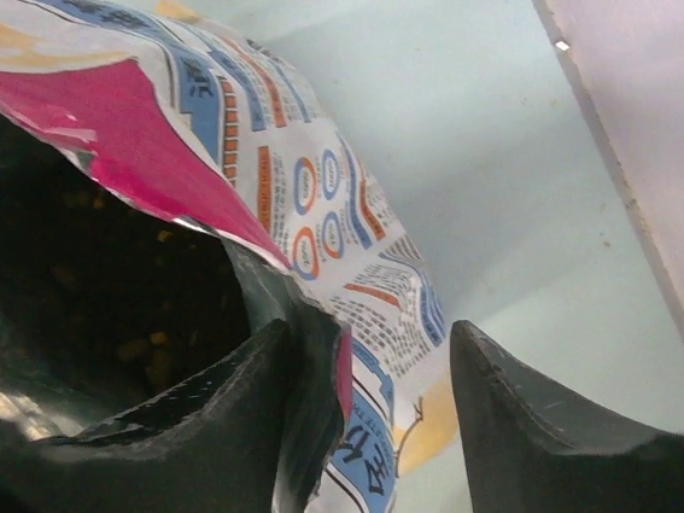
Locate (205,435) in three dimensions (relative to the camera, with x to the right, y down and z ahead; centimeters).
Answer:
(-1.9, 2.6, 7.5)

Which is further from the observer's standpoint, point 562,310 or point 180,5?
point 562,310

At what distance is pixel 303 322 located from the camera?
0.430 ft

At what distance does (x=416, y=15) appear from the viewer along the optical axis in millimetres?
464

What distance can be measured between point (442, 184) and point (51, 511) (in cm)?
43.6

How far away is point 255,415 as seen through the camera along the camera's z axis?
0.338ft

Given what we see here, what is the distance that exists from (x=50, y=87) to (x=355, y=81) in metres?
0.357

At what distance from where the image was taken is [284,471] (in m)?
0.126

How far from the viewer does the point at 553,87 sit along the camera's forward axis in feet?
1.625

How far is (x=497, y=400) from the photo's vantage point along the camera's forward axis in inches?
3.41

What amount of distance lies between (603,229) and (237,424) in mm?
495

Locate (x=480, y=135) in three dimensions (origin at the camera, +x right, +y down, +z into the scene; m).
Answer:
(0.127, -0.110, 0.471)

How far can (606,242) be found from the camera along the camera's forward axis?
497 mm

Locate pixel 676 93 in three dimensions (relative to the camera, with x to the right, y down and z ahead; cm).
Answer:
(29.0, -14.2, 43.4)

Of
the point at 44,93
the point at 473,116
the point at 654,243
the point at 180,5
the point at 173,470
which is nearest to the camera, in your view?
the point at 173,470

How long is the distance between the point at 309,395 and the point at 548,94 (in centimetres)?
46.1

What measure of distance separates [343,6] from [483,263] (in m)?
0.254

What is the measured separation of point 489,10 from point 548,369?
13.46 inches

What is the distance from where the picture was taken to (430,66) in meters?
0.463

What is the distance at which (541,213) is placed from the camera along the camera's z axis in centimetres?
48.1

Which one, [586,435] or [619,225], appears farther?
[619,225]

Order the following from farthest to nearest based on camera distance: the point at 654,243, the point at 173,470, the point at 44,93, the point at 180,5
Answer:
the point at 654,243, the point at 180,5, the point at 44,93, the point at 173,470

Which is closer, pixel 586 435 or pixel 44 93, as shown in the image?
pixel 586 435
